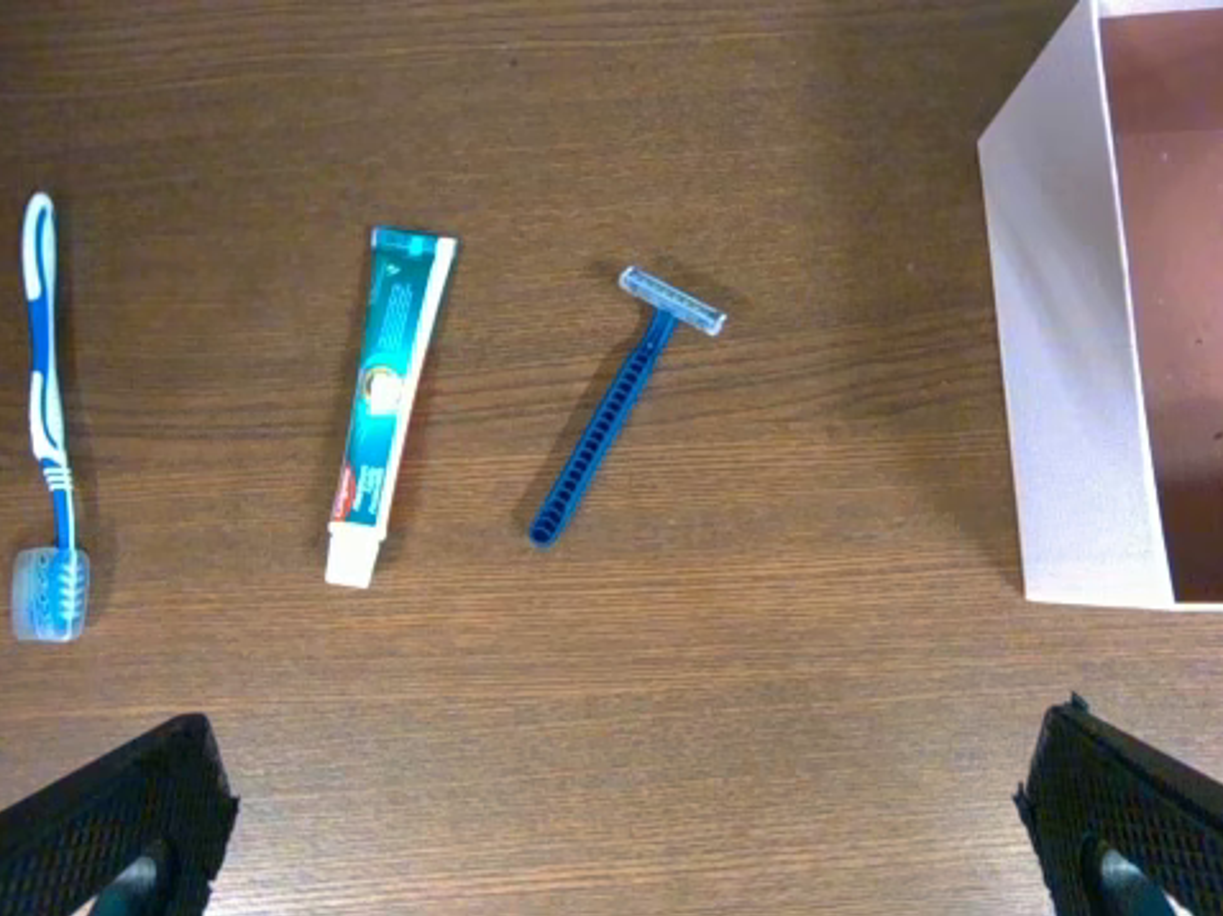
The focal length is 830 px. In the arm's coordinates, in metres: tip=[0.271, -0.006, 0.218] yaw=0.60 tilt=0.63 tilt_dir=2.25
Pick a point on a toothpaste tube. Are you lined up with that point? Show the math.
Toothpaste tube: at (382, 405)
Spot straight below the gripper: (662, 649)
Error right in the picture ~ -0.108 m
Error up in the picture ~ 0.092 m
Picture right, in the arm's axes = (cos(yaw), sin(yaw)) = (cos(0.60), sin(0.60)) = (0.825, 0.565)
Picture up, in the arm's axes = (-sin(yaw), cos(yaw)) = (-0.565, 0.825)
Move = error right * picture right + error up * picture up = -0.108 * (0.825, 0.565) + 0.092 * (-0.565, 0.825) = (-0.141, 0.015) m
New position = tip + move = (0.271, -0.006) + (-0.141, 0.015) = (0.130, 0.009) m
Distance to move = sqrt((-0.141)**2 + 0.015**2) = 0.142 m
Lined up (within 0.02 m)? 0.142 >= 0.02, so no
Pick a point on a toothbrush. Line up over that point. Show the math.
Toothbrush: at (44, 420)
Spot straight below the gripper: (662, 649)
Error right in the picture ~ -0.249 m
Error up in the picture ~ 0.088 m
Picture right, in the arm's axes = (cos(yaw), sin(yaw)) = (cos(0.60), sin(0.60)) = (0.825, 0.565)
Picture up, in the arm's axes = (-sin(yaw), cos(yaw)) = (-0.565, 0.825)
Move = error right * picture right + error up * picture up = -0.249 * (0.825, 0.565) + 0.088 * (-0.565, 0.825) = (-0.255, -0.068) m
New position = tip + move = (0.271, -0.006) + (-0.255, -0.068) = (0.016, -0.074) m
Distance to move = sqrt((-0.255)**2 + (-0.068)**2) = 0.264 m
Already lined up (within 0.02 m)? 0.264 >= 0.02, so no
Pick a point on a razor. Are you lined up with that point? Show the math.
Razor: at (620, 402)
Spot straight below the gripper: (662, 649)
Error right in the picture ~ -0.016 m
Error up in the picture ~ 0.095 m
Picture right, in the arm's axes = (cos(yaw), sin(yaw)) = (cos(0.60), sin(0.60)) = (0.825, 0.565)
Picture up, in the arm's axes = (-sin(yaw), cos(yaw)) = (-0.565, 0.825)
Move = error right * picture right + error up * picture up = -0.016 * (0.825, 0.565) + 0.095 * (-0.565, 0.825) = (-0.067, 0.069) m
New position = tip + move = (0.271, -0.006) + (-0.067, 0.069) = (0.204, 0.063) m
Distance to move = sqrt((-0.067)**2 + 0.069**2) = 0.096 m
Lined up (within 0.02 m)? 0.096 >= 0.02, so no
